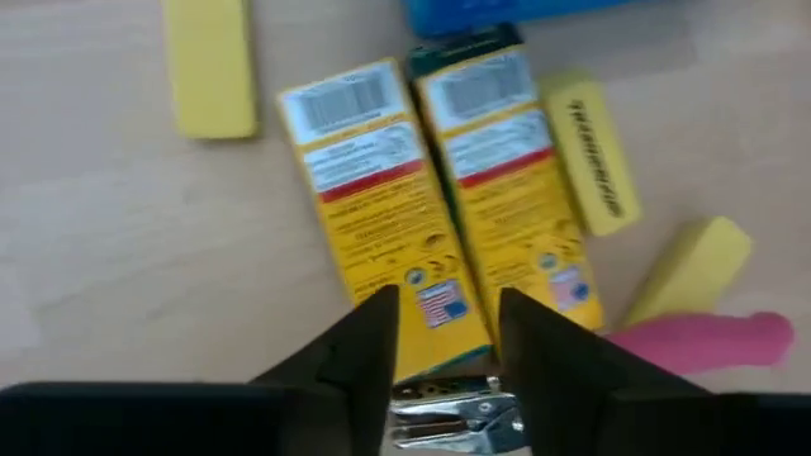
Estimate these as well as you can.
The along-axis distance from the fingertips to the yellow labelled pack located at (347, 113) works out to 3.0 cm.
Looking down the gripper's axis, the fingertips are behind the yellow eraser block located at (207, 23) by 3.4 cm.
Relative to where the gripper currently aims, the yellow eraser block located at (207, 23) lies 6.8 cm left and 7.2 cm up.
The off-center distance of the yellow labelled pack located at (347, 113) from the gripper centerline is 2.8 cm left.
I need to move sideways to line up with the plain yellow block located at (697, 267), and the move is 9.6 cm right.
Ignoring sideways offset, the plain yellow block located at (697, 267) is ahead of the fingertips along the gripper's axis by 4.0 cm.
